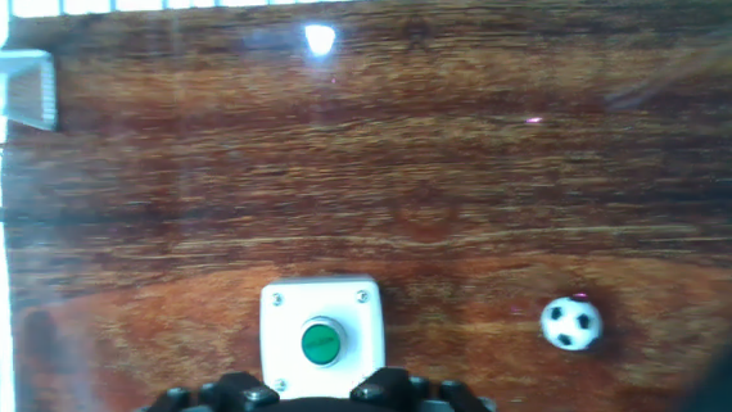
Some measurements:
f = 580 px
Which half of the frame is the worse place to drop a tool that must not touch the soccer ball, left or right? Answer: right
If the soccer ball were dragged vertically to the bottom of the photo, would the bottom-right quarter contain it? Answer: yes
